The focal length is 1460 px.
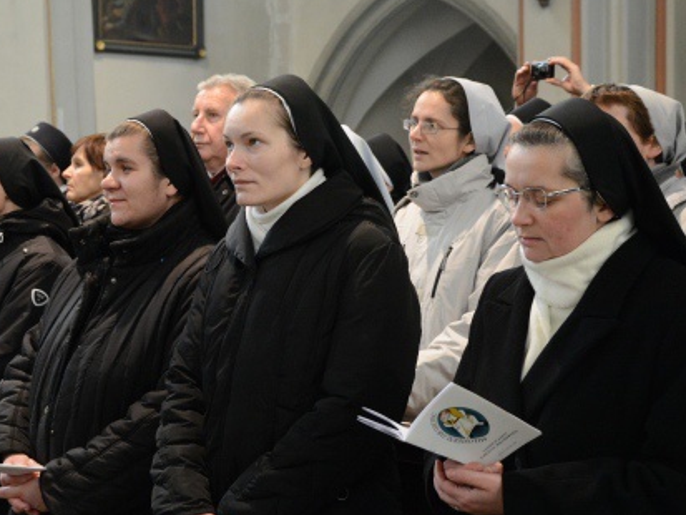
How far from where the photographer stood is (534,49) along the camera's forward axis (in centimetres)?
1290

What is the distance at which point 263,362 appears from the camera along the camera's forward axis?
11.1ft

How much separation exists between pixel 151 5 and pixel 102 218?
11.1 metres

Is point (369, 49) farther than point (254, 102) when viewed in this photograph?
Yes

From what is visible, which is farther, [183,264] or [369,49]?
[369,49]

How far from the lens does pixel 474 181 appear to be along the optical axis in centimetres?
422

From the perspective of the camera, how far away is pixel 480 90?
14.4ft

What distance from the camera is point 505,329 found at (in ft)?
9.94

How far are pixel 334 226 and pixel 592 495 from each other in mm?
1034

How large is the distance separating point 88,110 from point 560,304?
10384mm

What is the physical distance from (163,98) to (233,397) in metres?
11.9

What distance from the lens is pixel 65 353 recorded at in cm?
400

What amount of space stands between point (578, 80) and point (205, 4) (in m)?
10.7

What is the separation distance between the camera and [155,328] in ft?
12.7

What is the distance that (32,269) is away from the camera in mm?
4641

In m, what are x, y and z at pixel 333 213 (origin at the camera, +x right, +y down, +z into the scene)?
(-0.02, -0.11, 3.50)

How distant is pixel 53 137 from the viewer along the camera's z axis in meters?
7.53

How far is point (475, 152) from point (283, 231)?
1.04 meters

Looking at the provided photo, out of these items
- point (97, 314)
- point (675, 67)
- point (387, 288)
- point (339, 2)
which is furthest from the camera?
point (339, 2)

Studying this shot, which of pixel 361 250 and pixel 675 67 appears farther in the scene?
pixel 675 67

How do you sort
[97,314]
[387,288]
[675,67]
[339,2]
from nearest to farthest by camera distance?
1. [387,288]
2. [97,314]
3. [675,67]
4. [339,2]

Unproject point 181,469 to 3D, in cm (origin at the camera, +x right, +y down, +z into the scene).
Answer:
(-38, 50, 343)

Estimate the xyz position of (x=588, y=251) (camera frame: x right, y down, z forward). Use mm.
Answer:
(481, -12, 2893)
